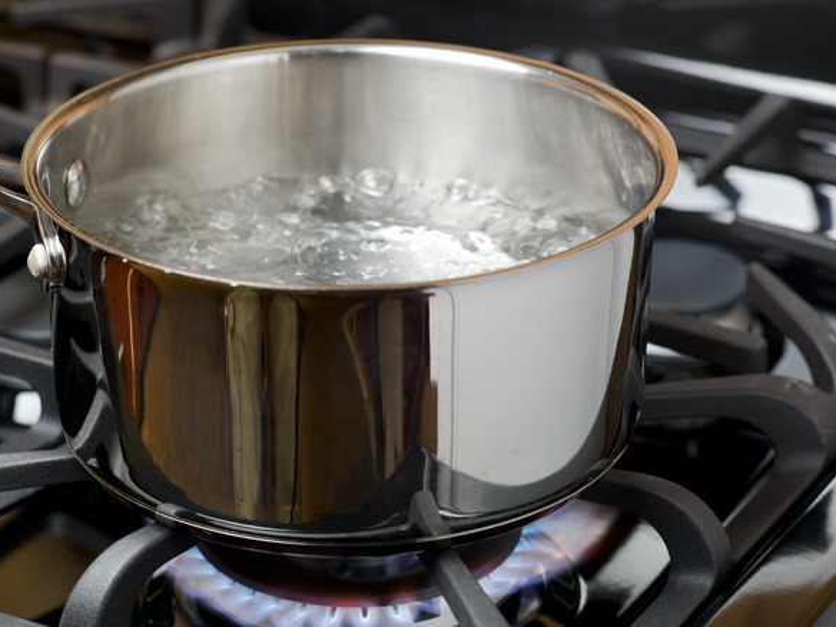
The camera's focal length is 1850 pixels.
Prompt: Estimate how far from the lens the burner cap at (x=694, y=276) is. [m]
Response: 0.721 metres

